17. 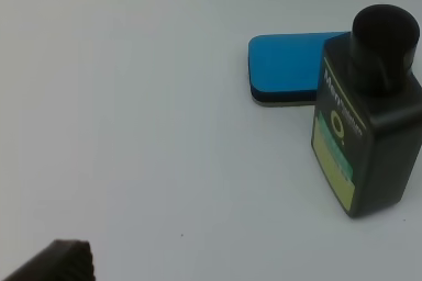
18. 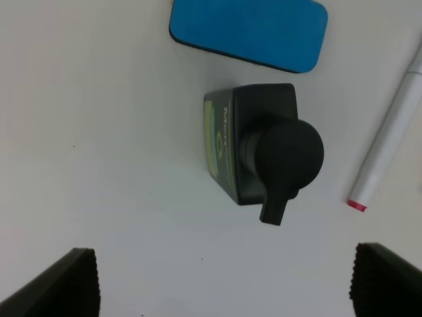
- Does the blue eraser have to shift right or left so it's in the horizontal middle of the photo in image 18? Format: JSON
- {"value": "left"}
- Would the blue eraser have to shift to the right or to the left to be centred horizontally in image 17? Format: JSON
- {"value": "left"}
